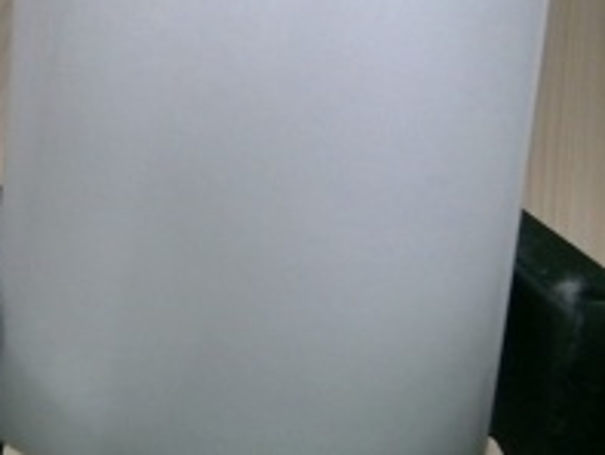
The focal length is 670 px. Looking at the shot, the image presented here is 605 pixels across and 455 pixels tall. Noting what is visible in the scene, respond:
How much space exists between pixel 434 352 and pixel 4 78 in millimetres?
223

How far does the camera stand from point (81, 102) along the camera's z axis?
0.203 ft

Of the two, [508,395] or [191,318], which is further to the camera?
[508,395]

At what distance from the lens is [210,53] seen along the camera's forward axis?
2.33 inches

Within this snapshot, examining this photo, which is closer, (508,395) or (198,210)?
(198,210)

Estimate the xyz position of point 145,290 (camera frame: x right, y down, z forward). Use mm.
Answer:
(-15, 6, 63)

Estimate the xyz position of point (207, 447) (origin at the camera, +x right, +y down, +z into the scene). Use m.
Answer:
(-0.009, 0.021, 0.064)

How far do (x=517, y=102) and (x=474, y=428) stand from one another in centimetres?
3.4

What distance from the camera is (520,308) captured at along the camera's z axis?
3.13 inches

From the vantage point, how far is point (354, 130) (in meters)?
0.063

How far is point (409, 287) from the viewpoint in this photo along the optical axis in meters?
0.068

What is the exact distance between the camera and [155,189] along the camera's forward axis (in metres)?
0.062

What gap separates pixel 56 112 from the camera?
2.47 inches

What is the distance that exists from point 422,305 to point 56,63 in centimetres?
4.3

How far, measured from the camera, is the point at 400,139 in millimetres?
65

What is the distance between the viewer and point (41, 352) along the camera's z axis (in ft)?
0.220

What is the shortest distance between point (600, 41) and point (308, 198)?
348 mm

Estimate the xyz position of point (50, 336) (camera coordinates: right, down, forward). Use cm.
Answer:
(-2.6, 1.1, 6.6)

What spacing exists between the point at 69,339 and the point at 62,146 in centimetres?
2.0
